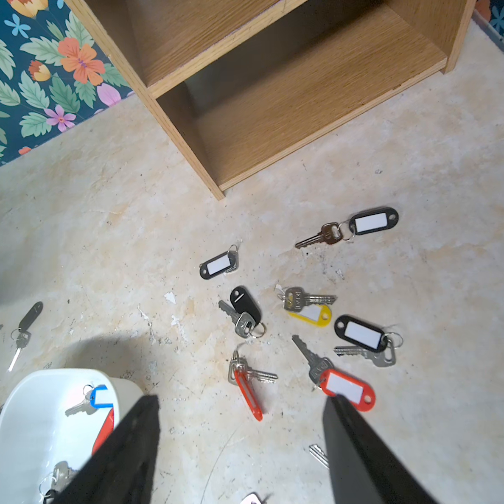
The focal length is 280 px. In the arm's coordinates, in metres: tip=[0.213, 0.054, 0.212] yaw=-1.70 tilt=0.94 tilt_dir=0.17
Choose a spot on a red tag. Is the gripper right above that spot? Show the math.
Red tag: at (334, 382)
Spot straight below the gripper: (315, 395)
Offset right in the image ≈ 0.019 m
Offset up in the image ≈ 0.010 m
Image right, in the arm's axes = (cos(yaw), sin(yaw)) = (cos(-1.70), sin(-1.70)) = (-0.129, -0.992)
Image up, in the arm's axes = (-sin(yaw), cos(yaw)) = (0.992, -0.129)
Move = offset right × image right + offset up × image up = 0.019 × (-0.129, -0.992) + 0.010 × (0.992, -0.129) = (0.007, -0.020) m
Goal = tip + move = (0.213, 0.054) + (0.007, -0.020) = (0.220, 0.034) m
Length of the move = √(0.007² + (-0.020)²) = 0.021 m
Lined up (within 0.02 m)? 0.021 ≥ 0.02, so no
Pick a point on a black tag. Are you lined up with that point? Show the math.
Black tag: at (360, 333)
Spot straight below the gripper: (315, 395)
Offset right in the image ≈ 0.047 m
Offset up in the image ≈ 0.050 m
Image right, in the arm's axes = (cos(yaw), sin(yaw)) = (cos(-1.70), sin(-1.70)) = (-0.129, -0.992)
Image up, in the arm's axes = (-sin(yaw), cos(yaw)) = (0.992, -0.129)
Move = offset right × image right + offset up × image up = 0.047 × (-0.129, -0.992) + 0.050 × (0.992, -0.129) = (0.044, -0.053) m
Goal = tip + move = (0.213, 0.054) + (0.044, -0.053) = (0.257, 0.001) m
Length of the move = √(0.044² + (-0.053)²) = 0.069 m
Lined up (within 0.02 m)? 0.069 ≥ 0.02, so no
